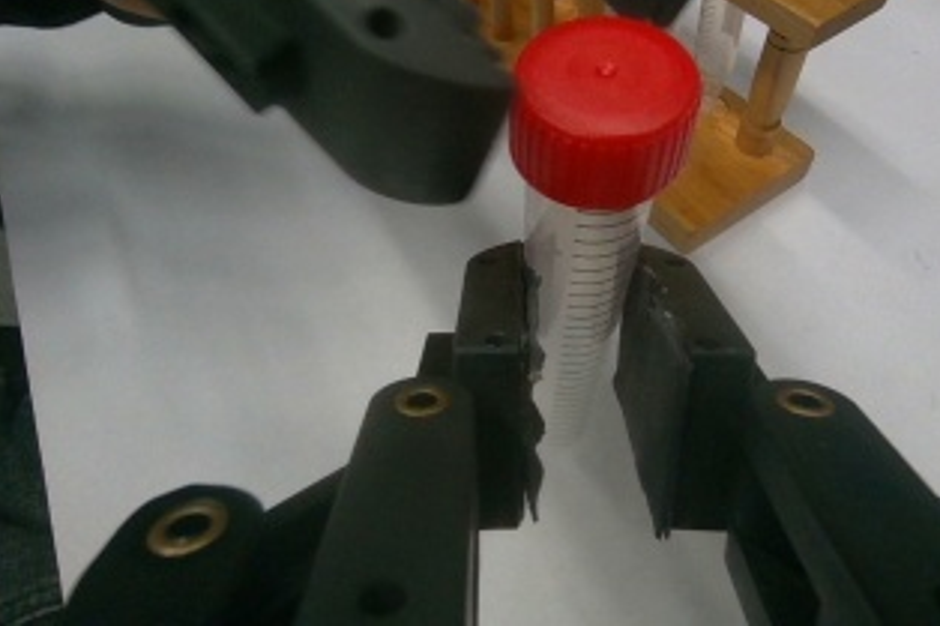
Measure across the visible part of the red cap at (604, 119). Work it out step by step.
Real span ≈ 1.8 cm
Endpoints: (604, 19), (604, 208)
Span in pixels = 208 − 19 = 189 px
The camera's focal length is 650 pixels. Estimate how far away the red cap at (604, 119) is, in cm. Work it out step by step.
Distance = focal length × real span ÷ span in pixels = 650 × 1.8 ÷ 189 = 6.2 cm
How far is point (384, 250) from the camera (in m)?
0.251
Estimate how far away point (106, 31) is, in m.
0.342
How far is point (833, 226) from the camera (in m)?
0.250
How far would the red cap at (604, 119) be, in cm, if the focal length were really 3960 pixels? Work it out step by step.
Distance = focal length × real span ÷ span in pixels = 3960 × 1.8 ÷ 189 = 37.7 cm
